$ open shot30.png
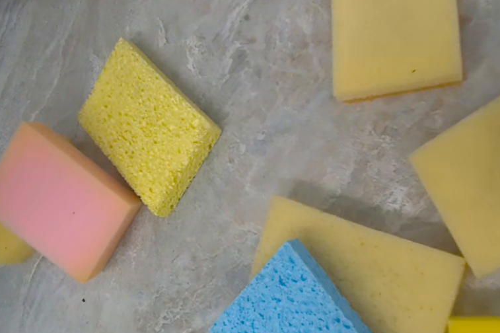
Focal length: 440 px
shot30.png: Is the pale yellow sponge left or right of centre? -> Left
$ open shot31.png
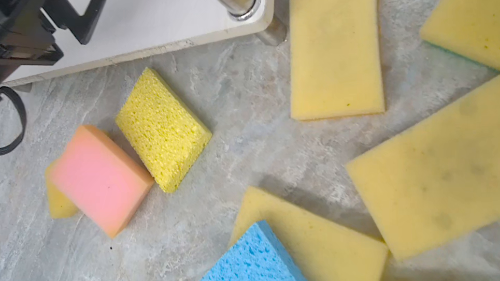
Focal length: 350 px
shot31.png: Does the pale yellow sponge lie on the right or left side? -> Left
